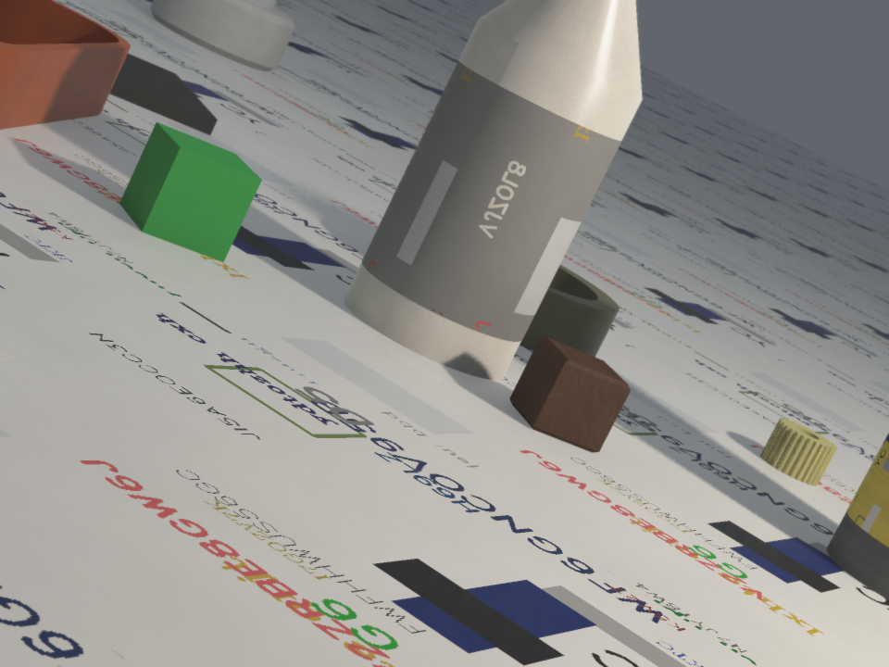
Of the gear @ (x=798, y=452) and the spot at pixel (x=450, y=227), the more remote from the camera is the gear @ (x=798, y=452).
As far as I can tell, the spot at pixel (x=585, y=49) is 685 mm from the camera.
The camera sees the block @ (x=569, y=395) at a depth of 671 mm.
The distance between the lens and the spot at pixel (x=179, y=191) is 679 mm.
From the viewpoint of this photo, the spot at pixel (x=259, y=198) is 844 mm away.
Straight-line distance, the cube @ (x=190, y=192) to the spot at pixel (x=178, y=166): 10 mm.
